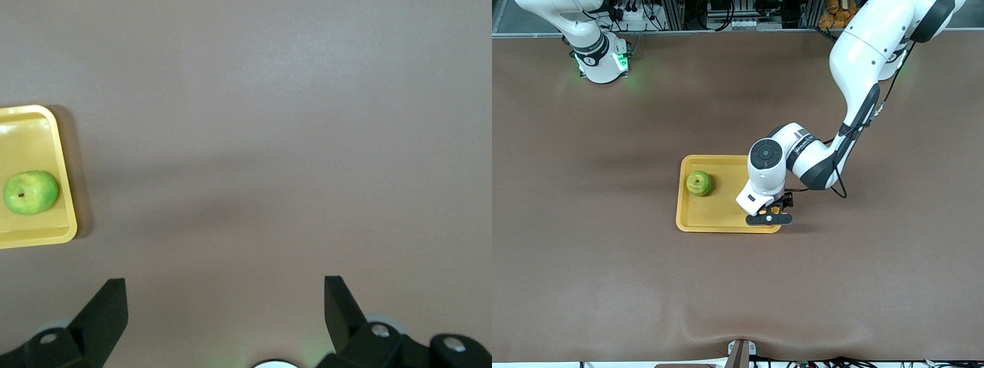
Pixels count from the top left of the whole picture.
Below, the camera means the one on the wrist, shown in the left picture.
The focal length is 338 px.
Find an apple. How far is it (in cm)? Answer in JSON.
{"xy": [31, 193], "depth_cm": 58.5}
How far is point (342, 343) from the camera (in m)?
0.119
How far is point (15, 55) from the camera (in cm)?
61.1
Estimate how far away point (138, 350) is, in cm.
71.0
